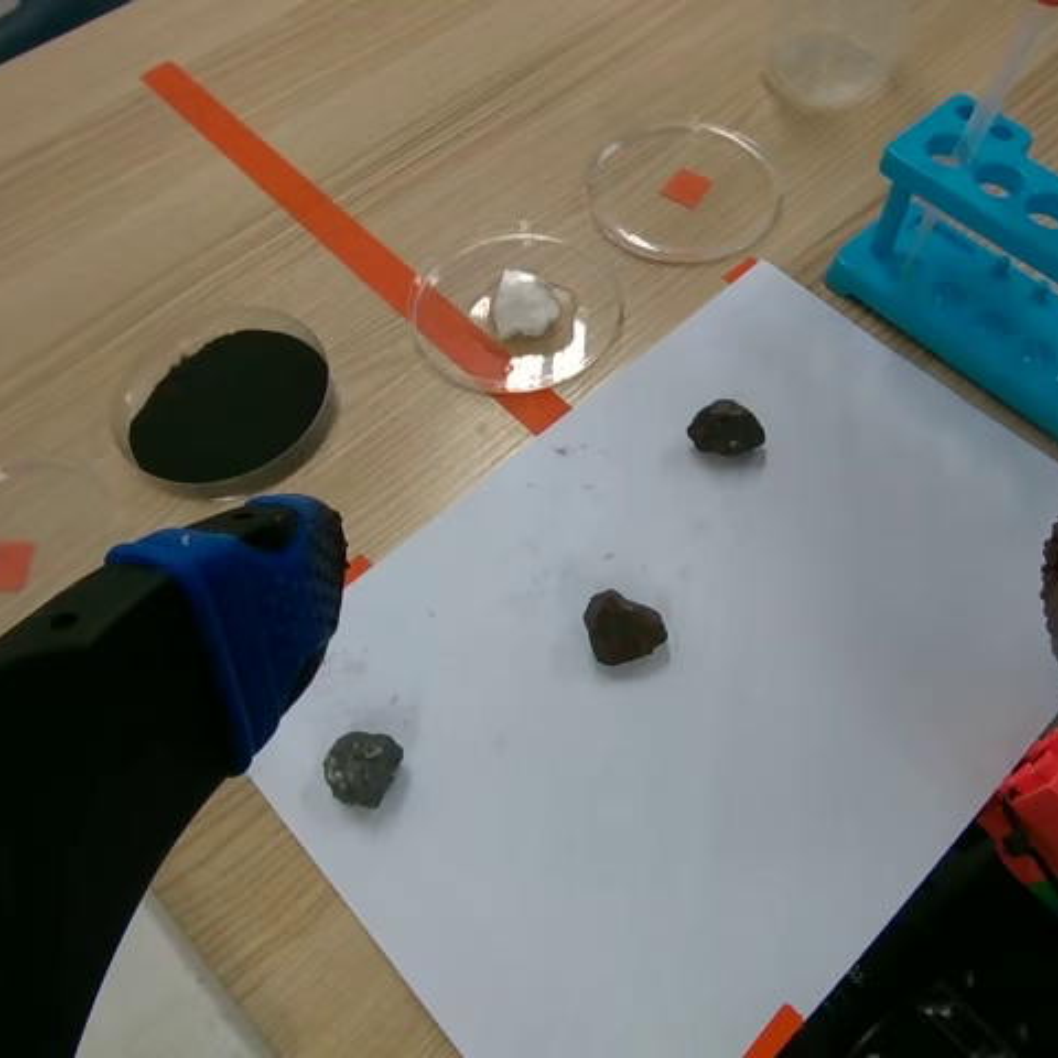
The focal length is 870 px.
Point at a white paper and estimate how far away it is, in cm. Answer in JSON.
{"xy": [638, 858], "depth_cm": 27.2}
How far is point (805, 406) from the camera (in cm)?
35.2
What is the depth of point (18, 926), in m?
0.06
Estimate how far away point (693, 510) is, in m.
0.33
